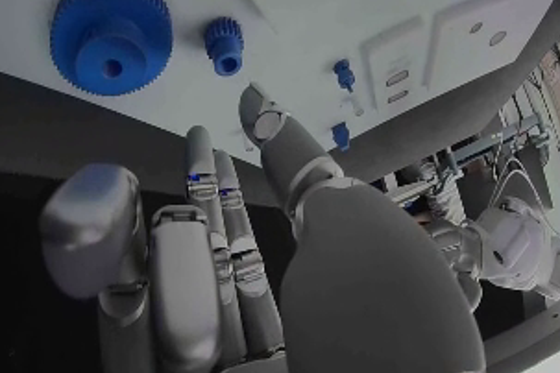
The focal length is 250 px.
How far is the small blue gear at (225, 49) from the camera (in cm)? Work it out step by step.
Actual size ≈ 2.6 cm
Edge pixels: (218, 20), (232, 75)
Size in pixels = √((232 - 218)² + (75 - 20)²) = 57 px
Depth = focal length · actual size / size in pixels = 250 · 2.6 / 57 = 11.4 cm
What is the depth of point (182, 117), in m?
0.181
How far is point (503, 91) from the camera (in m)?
0.339
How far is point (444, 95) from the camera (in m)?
0.305
